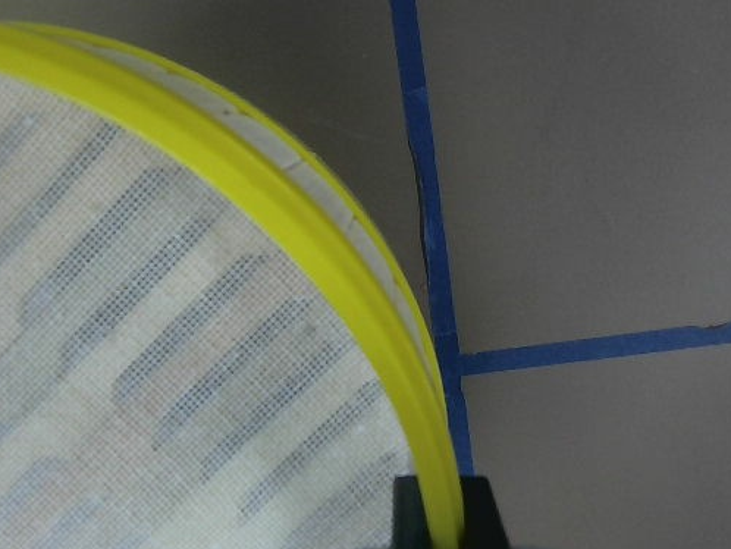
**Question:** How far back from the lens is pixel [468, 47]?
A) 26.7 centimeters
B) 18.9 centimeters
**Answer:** A) 26.7 centimeters

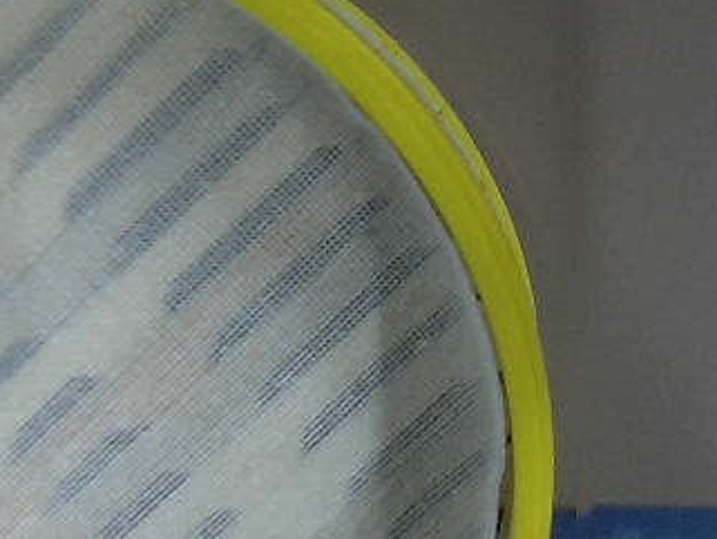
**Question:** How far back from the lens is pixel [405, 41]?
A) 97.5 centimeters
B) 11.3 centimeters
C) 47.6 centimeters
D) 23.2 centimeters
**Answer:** D) 23.2 centimeters

